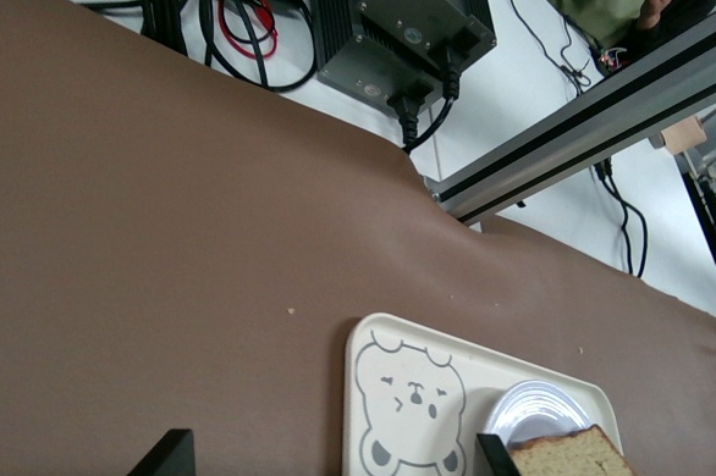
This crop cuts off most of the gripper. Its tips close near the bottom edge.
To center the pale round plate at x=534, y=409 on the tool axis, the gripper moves 15.1 centimetres to the right and 6.6 centimetres down.
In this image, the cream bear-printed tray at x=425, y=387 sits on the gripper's right.
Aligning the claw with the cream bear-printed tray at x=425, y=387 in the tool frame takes 5.6 centimetres to the right and 3.7 centimetres down.
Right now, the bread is 29.0 centimetres from the gripper tips.
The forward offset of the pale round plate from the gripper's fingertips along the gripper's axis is 22.6 centimetres.
